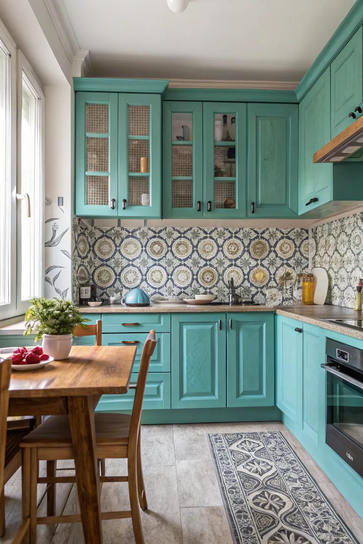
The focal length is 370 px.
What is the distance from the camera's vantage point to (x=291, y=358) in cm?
259

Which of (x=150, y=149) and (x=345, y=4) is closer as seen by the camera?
(x=345, y=4)

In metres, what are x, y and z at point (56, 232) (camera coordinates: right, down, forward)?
(-0.96, -0.30, 2.83)

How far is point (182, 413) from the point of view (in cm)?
289

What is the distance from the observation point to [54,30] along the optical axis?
2.39 m

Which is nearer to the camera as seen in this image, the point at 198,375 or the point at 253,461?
the point at 253,461

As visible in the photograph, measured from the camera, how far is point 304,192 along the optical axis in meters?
2.95

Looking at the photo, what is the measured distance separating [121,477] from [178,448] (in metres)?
0.93

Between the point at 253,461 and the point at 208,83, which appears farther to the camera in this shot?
the point at 208,83

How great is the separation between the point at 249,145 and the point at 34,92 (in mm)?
1693

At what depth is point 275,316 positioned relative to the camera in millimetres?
2893

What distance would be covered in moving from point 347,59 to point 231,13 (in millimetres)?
800

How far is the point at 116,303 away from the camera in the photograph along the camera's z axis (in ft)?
10.6

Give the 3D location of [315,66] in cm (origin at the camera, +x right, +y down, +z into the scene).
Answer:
(97, -149, 267)

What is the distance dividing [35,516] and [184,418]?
1.59m

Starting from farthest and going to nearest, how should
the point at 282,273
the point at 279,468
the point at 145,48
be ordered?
the point at 282,273 > the point at 145,48 > the point at 279,468

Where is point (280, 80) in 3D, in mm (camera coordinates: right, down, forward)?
(867, -1686, 3236)

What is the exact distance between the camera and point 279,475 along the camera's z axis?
2.13 m

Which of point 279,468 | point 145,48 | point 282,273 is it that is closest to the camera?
point 279,468

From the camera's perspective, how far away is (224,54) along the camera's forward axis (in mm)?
2850

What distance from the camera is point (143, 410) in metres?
2.86

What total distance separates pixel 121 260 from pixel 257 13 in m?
2.12

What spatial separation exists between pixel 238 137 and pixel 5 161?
182 centimetres
